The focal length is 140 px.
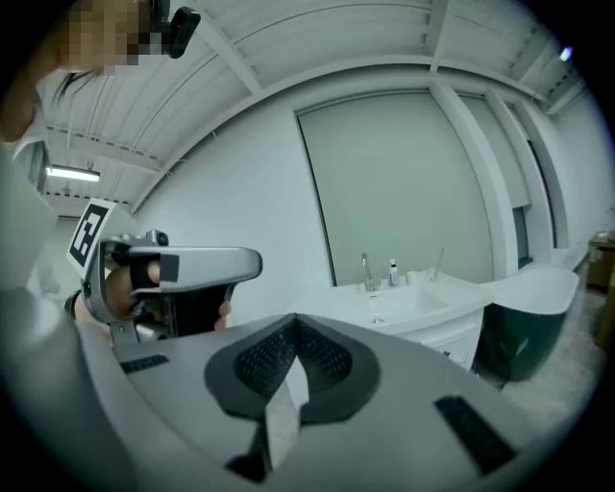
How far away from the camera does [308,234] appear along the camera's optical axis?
99.2 cm

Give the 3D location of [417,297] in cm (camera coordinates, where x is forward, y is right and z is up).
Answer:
(66.3, 61.4, -28.9)

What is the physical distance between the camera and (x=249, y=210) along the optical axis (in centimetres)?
111.6

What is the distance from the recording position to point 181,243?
138.9 cm

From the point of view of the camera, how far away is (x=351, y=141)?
1053 mm

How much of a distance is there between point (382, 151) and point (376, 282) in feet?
3.391

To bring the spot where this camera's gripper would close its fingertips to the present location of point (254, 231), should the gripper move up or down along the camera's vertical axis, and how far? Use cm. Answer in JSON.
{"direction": "up", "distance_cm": 16.4}

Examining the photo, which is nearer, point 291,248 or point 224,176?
point 291,248

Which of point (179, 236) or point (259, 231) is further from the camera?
point (179, 236)

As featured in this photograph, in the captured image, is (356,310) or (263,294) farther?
(263,294)

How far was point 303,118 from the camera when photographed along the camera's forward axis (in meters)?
1.159

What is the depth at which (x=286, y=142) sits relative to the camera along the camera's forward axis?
103.0cm

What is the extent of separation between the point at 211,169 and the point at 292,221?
110.1 centimetres

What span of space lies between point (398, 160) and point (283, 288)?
135.2 cm

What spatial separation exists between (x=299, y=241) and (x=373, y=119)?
1279 millimetres

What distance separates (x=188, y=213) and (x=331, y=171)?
155.2 cm

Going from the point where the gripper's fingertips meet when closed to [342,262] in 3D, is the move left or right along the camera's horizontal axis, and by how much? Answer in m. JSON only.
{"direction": "right", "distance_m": 0.284}

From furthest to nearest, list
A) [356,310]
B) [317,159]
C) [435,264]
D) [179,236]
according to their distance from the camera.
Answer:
[179,236] → [317,159] → [435,264] → [356,310]

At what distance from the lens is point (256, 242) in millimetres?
1100

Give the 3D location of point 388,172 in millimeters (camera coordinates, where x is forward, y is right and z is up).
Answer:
(985, 648, 572)

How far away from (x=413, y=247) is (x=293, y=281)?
929mm

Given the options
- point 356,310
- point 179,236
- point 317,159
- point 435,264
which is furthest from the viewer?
point 179,236

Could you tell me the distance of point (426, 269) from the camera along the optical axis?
2.993ft

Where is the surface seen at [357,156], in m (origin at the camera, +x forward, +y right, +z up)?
(1.043, 0.422, 0.728)

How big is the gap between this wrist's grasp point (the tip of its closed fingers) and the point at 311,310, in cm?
70.7

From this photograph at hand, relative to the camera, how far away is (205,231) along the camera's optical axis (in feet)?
4.143

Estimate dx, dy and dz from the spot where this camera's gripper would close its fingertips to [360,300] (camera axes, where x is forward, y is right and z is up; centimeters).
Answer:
(65.7, 31.5, -25.9)
